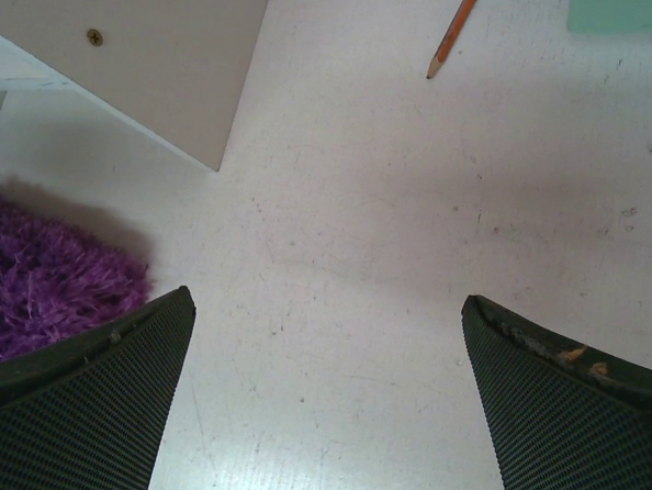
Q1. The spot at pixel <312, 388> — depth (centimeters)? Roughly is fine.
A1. 26 cm

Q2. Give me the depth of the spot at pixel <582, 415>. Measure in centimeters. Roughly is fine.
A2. 8 cm

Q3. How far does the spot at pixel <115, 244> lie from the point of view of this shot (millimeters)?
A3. 351 mm

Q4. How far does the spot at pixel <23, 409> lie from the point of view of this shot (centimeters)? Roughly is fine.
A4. 7 cm

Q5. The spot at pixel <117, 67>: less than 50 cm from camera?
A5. yes

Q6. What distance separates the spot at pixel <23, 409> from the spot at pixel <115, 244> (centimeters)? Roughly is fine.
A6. 31 cm

